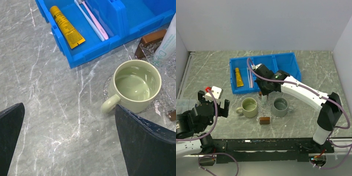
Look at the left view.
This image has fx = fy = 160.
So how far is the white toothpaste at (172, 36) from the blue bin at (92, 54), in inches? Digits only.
6.8
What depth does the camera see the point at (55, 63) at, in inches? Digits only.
17.4
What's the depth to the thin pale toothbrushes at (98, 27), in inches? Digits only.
18.1
